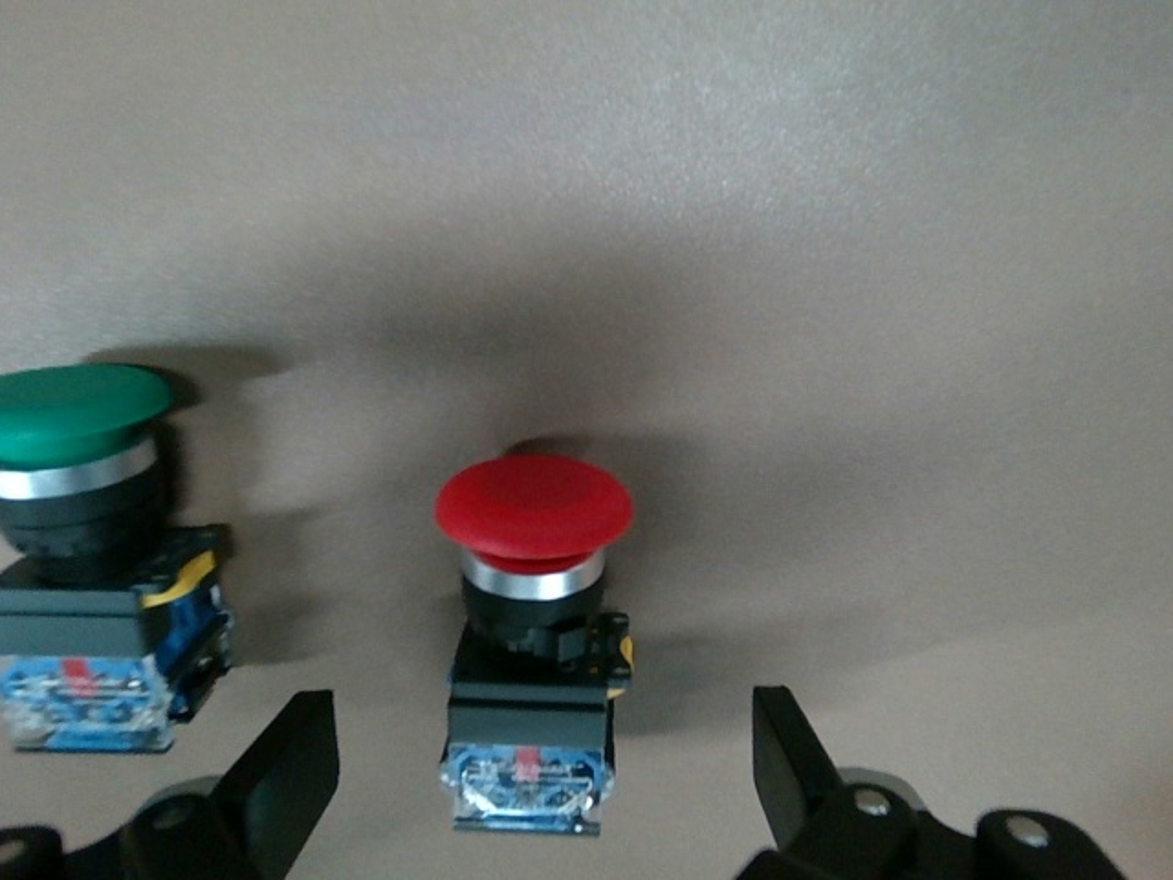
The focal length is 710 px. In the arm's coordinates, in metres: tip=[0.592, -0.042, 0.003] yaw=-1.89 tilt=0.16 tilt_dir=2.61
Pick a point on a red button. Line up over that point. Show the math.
Red button: at (532, 624)
Spot straight below the gripper: (544, 701)
Offset right in the picture ≈ 0.000 m
Offset up in the picture ≈ 0.028 m
Picture right, in the arm's axes = (cos(yaw), sin(yaw)) = (cos(-1.89), sin(-1.89)) = (-0.314, -0.949)
Picture up, in the arm's axes = (-sin(yaw), cos(yaw)) = (0.949, -0.314)
Move = offset right · picture right + offset up · picture up = 0.000 · (-0.314, -0.949) + 0.028 · (0.949, -0.314) = (0.027, -0.009) m
Target = tip + move = (0.592, -0.042) + (0.027, -0.009) = (0.619, -0.051) m
Length of the move = √(0.027² + (-0.009)²) = 0.028 m
Lined up to begin with (within 0.02 m)? 0.028 ≥ 0.02, so no
